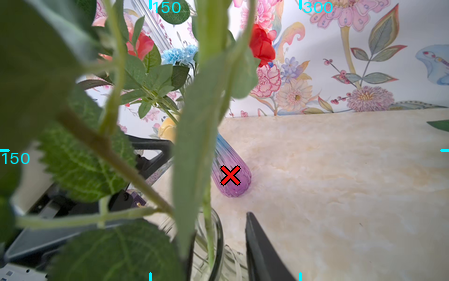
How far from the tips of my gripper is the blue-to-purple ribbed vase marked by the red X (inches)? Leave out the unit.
12.9
